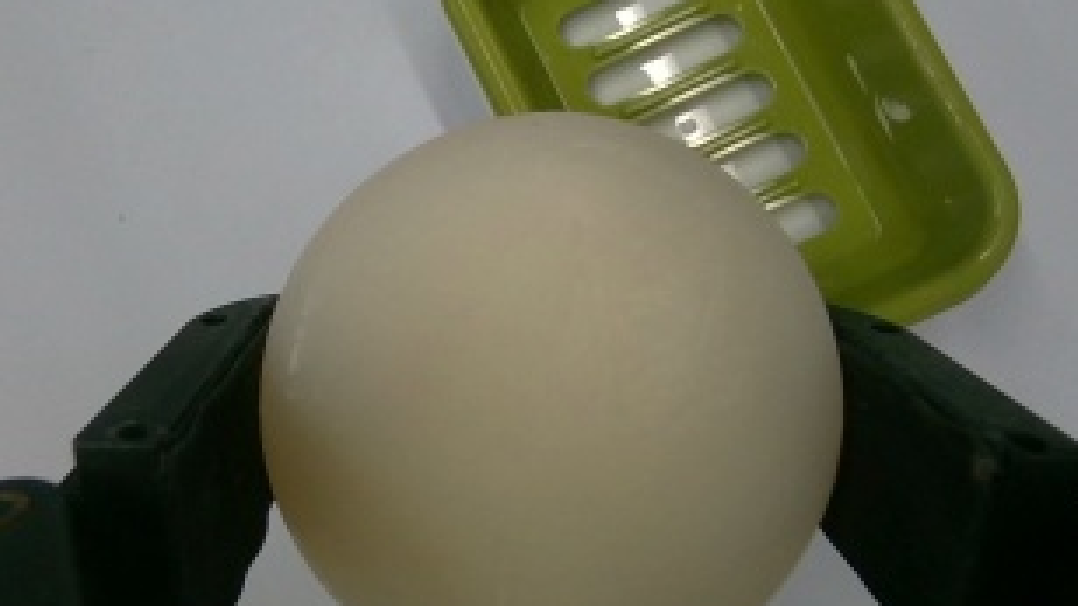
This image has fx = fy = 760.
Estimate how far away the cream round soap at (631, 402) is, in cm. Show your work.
Actual size ≈ 6.1 cm
Edge pixels: (264, 402), (838, 402)
Size in pixels = 838 − 264 = 574 px
Depth = focal length × actual size / size in pixels = 760 × 6.1 / 574 = 8.1 cm
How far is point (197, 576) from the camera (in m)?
0.07
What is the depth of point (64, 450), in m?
0.21
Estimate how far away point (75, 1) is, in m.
0.22
